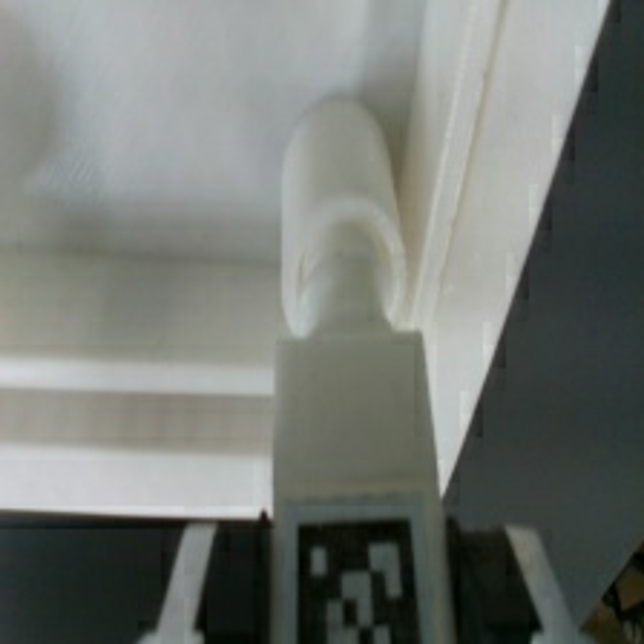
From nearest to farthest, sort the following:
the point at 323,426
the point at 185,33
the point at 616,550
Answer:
the point at 323,426 < the point at 185,33 < the point at 616,550

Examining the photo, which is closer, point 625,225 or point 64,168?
point 64,168

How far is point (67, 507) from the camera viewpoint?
0.133 meters

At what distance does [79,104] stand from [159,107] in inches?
0.80

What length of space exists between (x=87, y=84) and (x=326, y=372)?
0.080 m

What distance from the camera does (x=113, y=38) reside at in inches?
4.40

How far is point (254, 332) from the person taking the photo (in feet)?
0.433

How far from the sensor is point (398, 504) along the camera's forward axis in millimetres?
74

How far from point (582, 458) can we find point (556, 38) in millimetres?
147

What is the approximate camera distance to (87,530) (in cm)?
20.2

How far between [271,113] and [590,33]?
7.5 centimetres

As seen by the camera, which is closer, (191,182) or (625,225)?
(191,182)

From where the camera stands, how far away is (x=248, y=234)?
0.137m

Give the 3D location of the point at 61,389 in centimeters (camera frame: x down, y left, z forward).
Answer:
(1.1, 7.4, 12.8)

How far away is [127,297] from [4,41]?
0.150ft

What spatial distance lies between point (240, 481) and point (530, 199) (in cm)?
8.9

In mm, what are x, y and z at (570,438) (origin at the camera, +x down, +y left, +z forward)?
(30, -105, 197)

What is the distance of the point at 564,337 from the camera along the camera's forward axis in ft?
0.563

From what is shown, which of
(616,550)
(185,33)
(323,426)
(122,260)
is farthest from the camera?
(616,550)

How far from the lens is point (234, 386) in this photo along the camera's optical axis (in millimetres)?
128

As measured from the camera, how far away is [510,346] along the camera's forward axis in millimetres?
172

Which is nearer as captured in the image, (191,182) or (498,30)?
(498,30)

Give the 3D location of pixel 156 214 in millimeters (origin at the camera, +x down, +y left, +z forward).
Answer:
(-17, 49, 132)
